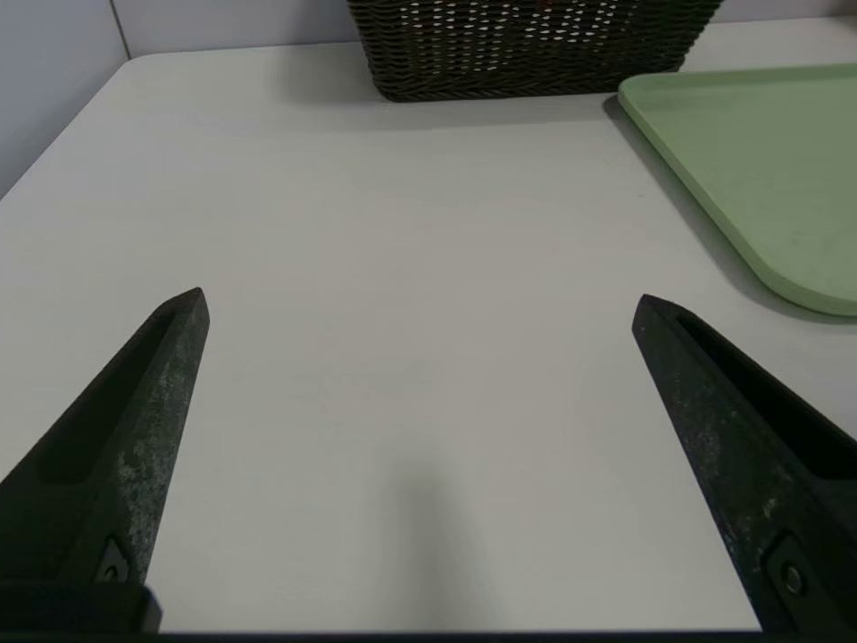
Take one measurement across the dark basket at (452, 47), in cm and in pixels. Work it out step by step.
True size ~ 23.8 cm
Edge pixels: (365, 50), (687, 50)
Apparent size = 687 - 365 = 322 px
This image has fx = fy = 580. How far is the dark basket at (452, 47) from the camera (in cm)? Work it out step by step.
Distance from the camera = focal length * true size / apparent size = 580 * 23.8 / 322 = 42.9 cm
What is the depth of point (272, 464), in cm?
21.4
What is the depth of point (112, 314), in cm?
28.4
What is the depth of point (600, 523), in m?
0.190
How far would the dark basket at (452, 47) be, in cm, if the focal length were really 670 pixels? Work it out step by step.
Distance from the camera = focal length * true size / apparent size = 670 * 23.8 / 322 = 49.5 cm
